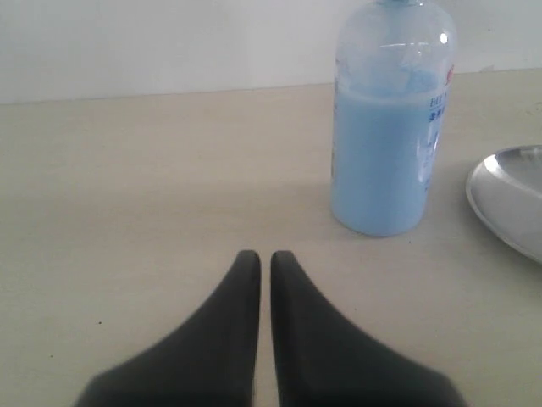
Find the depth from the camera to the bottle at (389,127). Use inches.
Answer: 11.7 in
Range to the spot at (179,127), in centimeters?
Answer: 57.8 cm
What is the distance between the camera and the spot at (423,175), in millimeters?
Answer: 336 mm
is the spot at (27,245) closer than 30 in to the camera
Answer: yes
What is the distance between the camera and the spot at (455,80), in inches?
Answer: 25.0 in
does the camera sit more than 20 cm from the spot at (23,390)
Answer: yes
